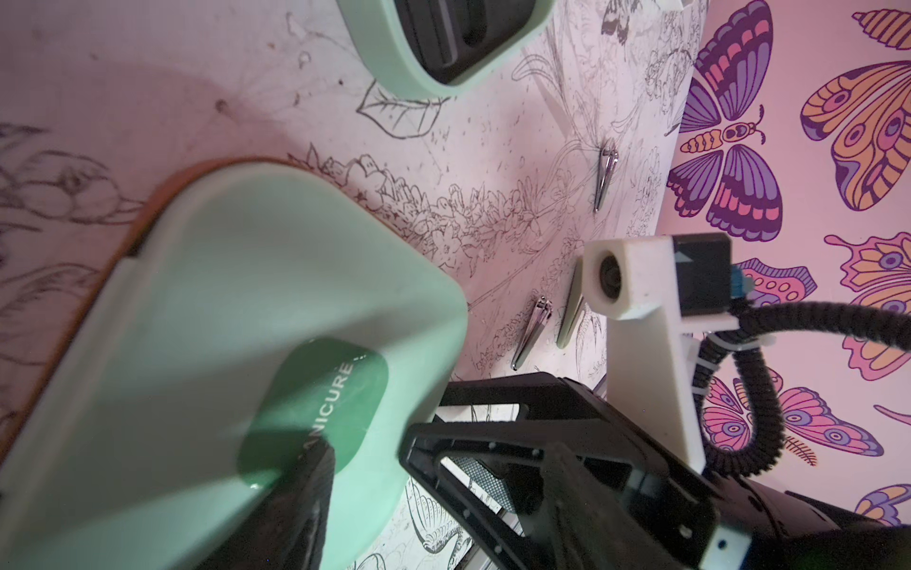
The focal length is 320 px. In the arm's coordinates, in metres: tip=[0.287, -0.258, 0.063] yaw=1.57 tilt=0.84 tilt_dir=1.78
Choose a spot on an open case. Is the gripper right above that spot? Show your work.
Open case: at (395, 65)
Where the gripper would land: (389, 420)
Offset right in the picture ≈ 0.017 m
Offset up in the picture ≈ 0.105 m
Picture right, in the arm's axes = (cos(yaw), sin(yaw)) = (cos(1.57), sin(1.57)) = (0.001, 1.000)
Picture up, in the arm's axes = (-sin(yaw), cos(yaw)) = (-1.000, 0.001)
Move = offset right × picture right + offset up × picture up = 0.017 × (0.001, 1.000) + 0.105 × (-1.000, 0.001) = (-0.105, 0.017) m
New position = tip + move = (0.287, -0.258) + (-0.105, 0.017) = (0.182, -0.241) m
Distance to move = √((-0.105)² + 0.017²) = 0.106 m
Lined up (within 0.02 m)? 0.106 ≥ 0.02, so no
